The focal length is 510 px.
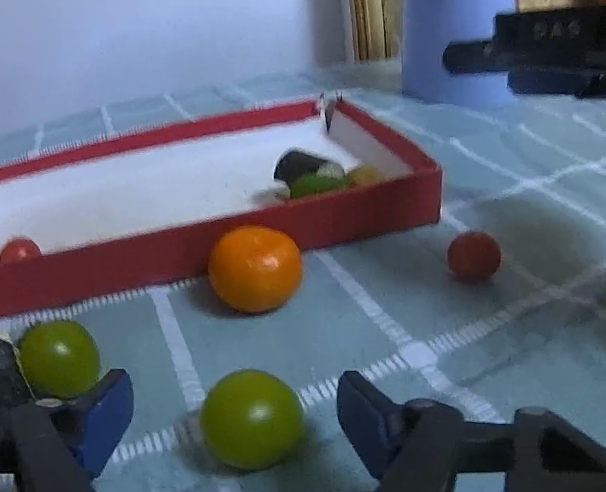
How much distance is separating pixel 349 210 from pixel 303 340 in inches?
3.33

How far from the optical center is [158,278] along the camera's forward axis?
0.26 meters

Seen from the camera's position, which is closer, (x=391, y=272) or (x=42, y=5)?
(x=391, y=272)

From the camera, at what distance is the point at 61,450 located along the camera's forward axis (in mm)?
76

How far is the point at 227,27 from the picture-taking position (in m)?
1.08

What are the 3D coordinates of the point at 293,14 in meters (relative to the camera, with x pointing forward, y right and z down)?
(1.095, -0.012, -0.530)

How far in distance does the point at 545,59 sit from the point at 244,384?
166 mm

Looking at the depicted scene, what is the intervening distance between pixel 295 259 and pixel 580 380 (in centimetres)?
13.9

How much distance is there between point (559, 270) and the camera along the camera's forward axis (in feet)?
0.83

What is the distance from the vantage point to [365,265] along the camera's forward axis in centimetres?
27.1

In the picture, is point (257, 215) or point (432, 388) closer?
point (432, 388)

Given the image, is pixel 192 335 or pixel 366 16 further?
pixel 366 16

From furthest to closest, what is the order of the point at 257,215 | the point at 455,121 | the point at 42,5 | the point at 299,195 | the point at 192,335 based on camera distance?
1. the point at 42,5
2. the point at 455,121
3. the point at 299,195
4. the point at 257,215
5. the point at 192,335

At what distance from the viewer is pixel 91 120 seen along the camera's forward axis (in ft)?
1.97

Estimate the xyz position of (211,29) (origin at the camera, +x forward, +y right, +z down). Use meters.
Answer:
(1.080, -0.196, -0.491)

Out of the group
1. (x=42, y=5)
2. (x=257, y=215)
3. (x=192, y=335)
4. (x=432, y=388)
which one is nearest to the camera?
(x=432, y=388)

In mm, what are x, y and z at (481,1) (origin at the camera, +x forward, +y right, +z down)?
(492, 201, -263)

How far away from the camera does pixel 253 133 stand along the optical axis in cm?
43.2

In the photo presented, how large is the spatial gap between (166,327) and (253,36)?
39.97 inches

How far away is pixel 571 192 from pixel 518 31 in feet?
0.62

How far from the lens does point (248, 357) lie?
0.21 m

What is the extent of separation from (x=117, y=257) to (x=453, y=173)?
25.0 cm

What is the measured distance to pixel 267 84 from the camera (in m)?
0.69
